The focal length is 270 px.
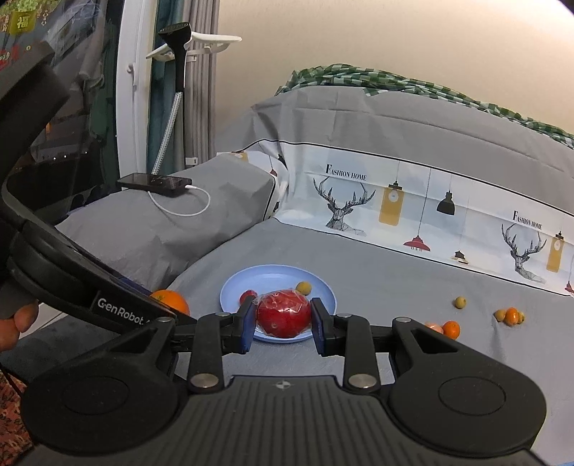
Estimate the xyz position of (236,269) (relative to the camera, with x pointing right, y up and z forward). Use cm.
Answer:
(-10.0, -5.9, 54.6)

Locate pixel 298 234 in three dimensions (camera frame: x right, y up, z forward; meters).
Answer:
(0.035, 0.017, 0.720)

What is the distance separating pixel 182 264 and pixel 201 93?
86.3 cm

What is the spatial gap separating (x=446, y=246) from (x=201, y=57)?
1.090 m

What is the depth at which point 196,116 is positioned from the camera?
39.75 inches

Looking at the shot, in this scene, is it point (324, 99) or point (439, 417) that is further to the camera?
point (324, 99)

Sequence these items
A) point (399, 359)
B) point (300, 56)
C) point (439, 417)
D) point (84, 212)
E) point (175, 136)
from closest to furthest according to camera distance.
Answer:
1. point (439, 417)
2. point (399, 359)
3. point (84, 212)
4. point (300, 56)
5. point (175, 136)

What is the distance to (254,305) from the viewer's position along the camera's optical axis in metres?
0.128

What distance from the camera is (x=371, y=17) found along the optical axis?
695 mm

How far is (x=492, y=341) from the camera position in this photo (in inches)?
14.56

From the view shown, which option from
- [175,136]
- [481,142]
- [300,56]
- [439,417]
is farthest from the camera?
[175,136]

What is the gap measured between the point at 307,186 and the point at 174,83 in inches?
24.47

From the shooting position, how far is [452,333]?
1.251 ft

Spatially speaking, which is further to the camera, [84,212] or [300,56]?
[300,56]

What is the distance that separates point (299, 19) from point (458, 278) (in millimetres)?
1071

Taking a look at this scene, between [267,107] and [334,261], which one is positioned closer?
[334,261]

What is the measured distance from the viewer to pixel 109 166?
69.05 inches

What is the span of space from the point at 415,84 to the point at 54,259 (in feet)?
3.155

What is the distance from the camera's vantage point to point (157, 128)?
933 mm

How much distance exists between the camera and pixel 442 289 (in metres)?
0.525

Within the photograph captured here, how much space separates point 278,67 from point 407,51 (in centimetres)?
50.8

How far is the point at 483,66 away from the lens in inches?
23.20

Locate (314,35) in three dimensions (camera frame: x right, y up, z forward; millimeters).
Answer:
(113, 792, 808)
